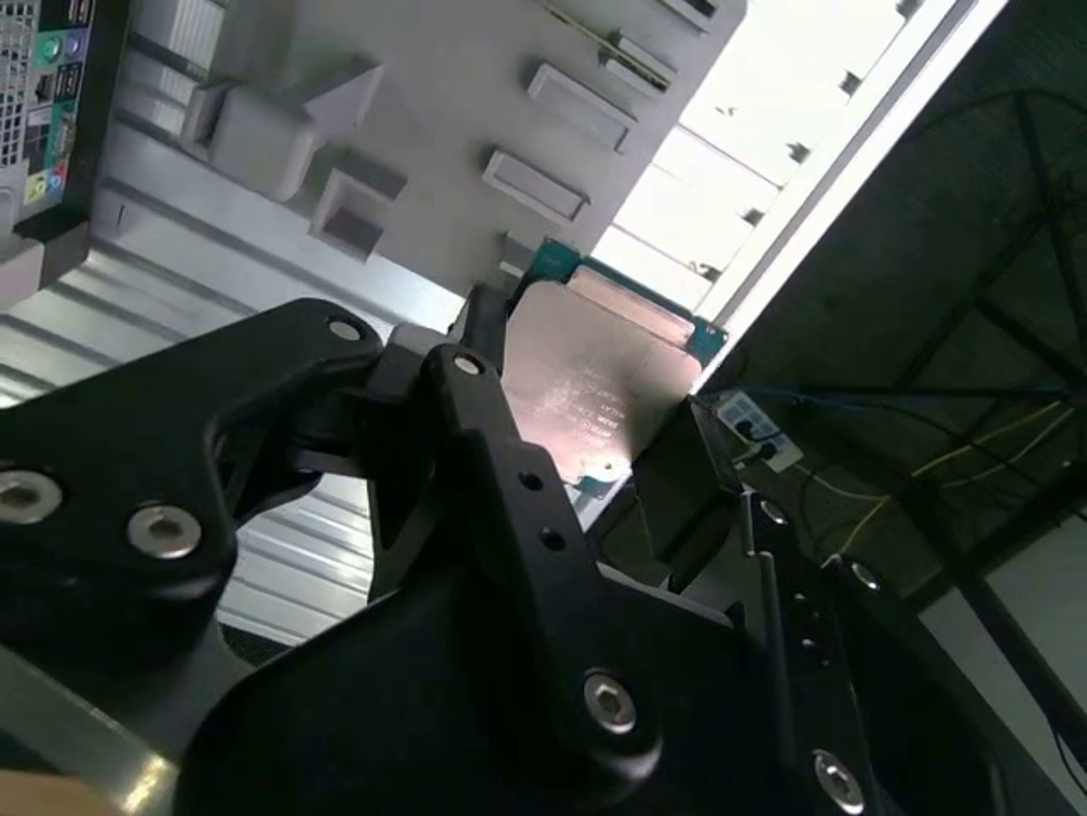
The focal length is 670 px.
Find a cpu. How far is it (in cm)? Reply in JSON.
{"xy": [595, 364], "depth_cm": 14.2}
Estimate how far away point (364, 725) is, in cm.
5.8
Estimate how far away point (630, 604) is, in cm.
8.6
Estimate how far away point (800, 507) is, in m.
1.583
